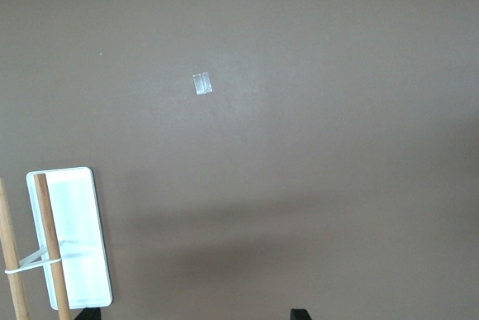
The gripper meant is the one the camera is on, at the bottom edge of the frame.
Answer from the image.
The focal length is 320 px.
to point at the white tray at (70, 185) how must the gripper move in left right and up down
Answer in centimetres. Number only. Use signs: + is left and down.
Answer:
[22.7, -4.4]
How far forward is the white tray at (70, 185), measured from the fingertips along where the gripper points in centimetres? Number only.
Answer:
35.6
